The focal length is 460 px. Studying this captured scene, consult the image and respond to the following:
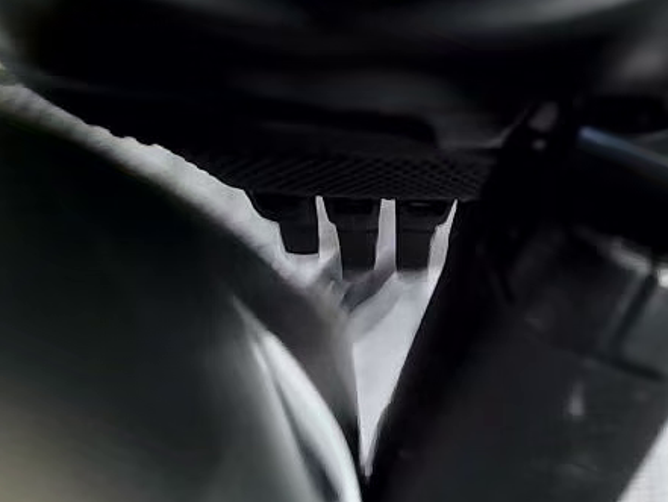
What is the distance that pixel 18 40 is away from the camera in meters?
0.06

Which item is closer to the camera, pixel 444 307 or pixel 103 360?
pixel 444 307

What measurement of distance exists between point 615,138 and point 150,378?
63mm

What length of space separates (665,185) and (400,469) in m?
0.05

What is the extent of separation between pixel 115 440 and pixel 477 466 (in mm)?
46

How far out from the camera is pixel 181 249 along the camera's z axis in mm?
66

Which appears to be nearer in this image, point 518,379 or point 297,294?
point 518,379

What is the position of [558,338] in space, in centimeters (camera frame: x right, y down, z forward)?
(2.4, 0.9, 4.6)

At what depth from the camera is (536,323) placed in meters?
0.05

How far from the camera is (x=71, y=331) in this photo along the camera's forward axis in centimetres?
9.8

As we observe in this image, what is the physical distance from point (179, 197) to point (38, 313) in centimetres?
4.5

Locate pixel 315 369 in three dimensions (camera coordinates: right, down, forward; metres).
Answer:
(-0.003, 0.020, 0.075)

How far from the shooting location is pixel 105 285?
5.4cm

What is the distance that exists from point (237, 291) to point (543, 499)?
52 mm

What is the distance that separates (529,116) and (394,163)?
19 mm

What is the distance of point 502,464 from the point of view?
55mm

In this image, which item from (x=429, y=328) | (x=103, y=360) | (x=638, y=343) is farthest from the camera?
(x=103, y=360)

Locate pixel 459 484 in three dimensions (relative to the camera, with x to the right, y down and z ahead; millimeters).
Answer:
(17, 32, 59)

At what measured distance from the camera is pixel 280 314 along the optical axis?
7.6 cm

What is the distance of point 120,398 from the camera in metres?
0.05

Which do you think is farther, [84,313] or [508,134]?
[84,313]

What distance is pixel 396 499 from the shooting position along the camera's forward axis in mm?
66

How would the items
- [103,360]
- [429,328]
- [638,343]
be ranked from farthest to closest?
[103,360] > [429,328] > [638,343]
